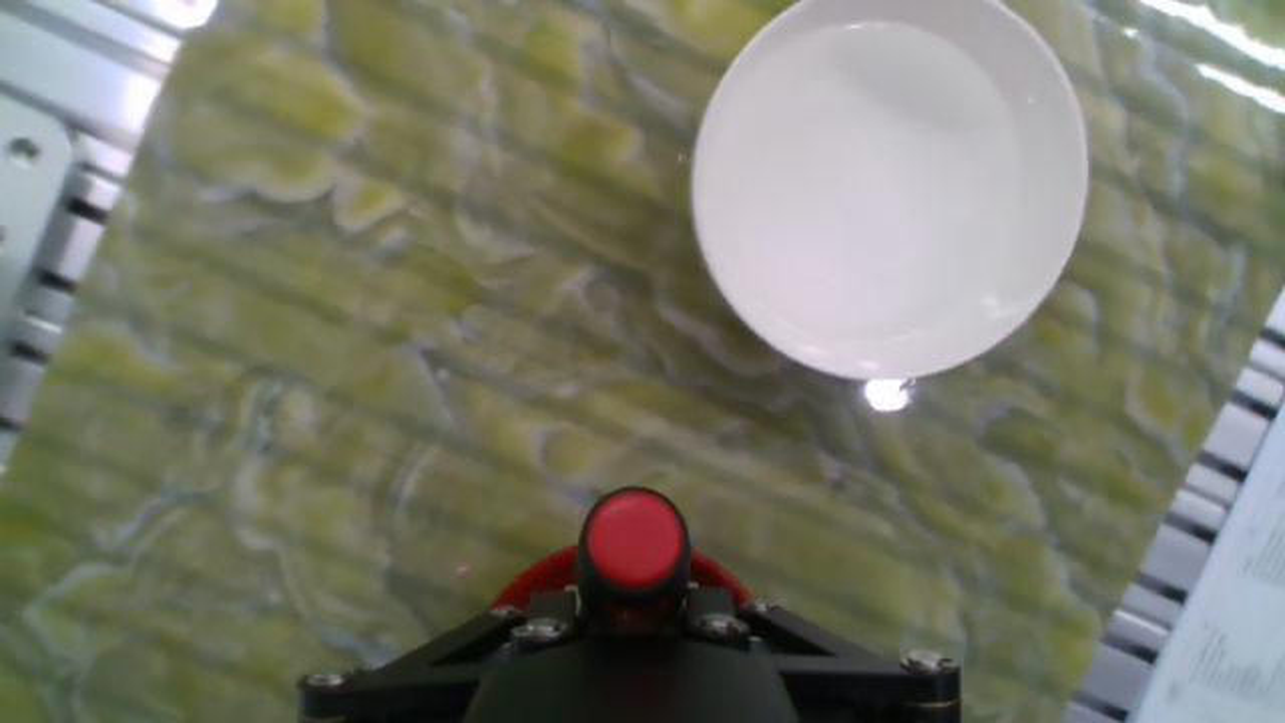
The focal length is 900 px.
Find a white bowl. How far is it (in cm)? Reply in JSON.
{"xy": [890, 167], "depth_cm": 47.3}
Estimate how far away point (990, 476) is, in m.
0.522
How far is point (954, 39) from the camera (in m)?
0.439
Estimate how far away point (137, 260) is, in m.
0.467
